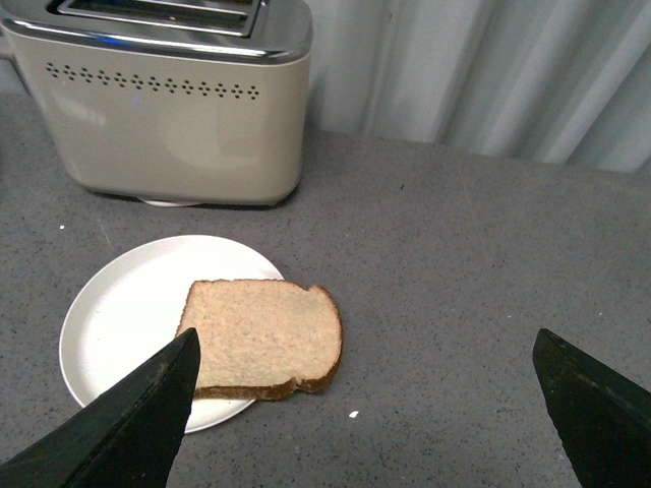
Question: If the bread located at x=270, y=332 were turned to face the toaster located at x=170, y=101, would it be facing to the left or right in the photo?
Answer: left

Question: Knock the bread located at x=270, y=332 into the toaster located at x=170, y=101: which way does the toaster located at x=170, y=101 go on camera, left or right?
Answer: left

